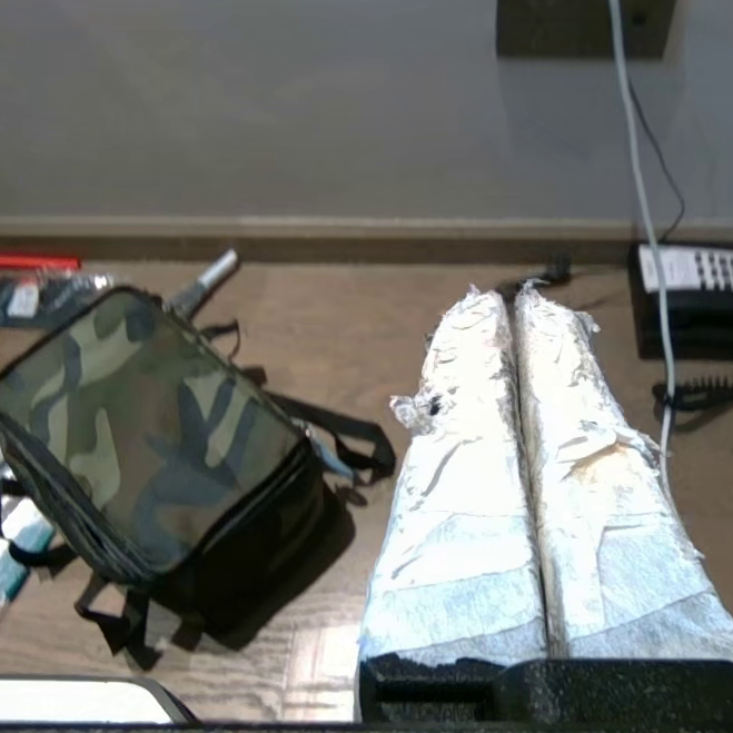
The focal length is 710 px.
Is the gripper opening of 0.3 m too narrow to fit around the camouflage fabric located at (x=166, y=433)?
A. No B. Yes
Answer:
A. No
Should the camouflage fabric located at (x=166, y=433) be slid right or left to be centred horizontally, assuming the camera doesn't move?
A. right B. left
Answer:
A. right
